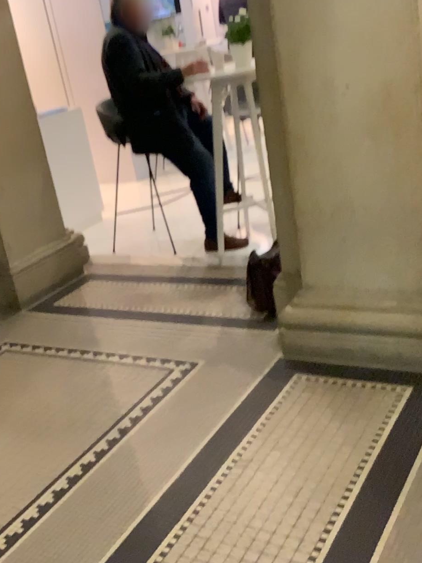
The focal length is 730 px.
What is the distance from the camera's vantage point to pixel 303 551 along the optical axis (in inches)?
81.4

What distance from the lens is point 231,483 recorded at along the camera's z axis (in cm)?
241

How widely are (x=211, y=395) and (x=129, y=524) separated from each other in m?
0.81

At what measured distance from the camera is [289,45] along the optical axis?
2774mm

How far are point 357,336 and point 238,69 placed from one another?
5.96ft

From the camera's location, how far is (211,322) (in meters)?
3.67

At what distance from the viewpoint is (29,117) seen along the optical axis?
4356 mm

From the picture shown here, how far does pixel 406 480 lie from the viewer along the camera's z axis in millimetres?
2278

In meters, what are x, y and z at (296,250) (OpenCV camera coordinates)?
(0.36, -0.13, 3.09)

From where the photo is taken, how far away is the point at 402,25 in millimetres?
2575

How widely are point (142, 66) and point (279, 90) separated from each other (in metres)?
1.72

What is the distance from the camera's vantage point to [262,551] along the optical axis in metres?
2.09

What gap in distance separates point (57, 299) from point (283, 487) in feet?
7.90

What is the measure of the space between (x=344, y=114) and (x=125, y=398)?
56.6 inches

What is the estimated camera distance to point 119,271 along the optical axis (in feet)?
15.1

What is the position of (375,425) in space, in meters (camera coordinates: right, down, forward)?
(0.58, 0.51, 2.59)

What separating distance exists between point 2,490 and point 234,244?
7.65ft

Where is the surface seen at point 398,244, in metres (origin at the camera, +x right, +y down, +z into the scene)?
(0.73, -0.14, 2.87)
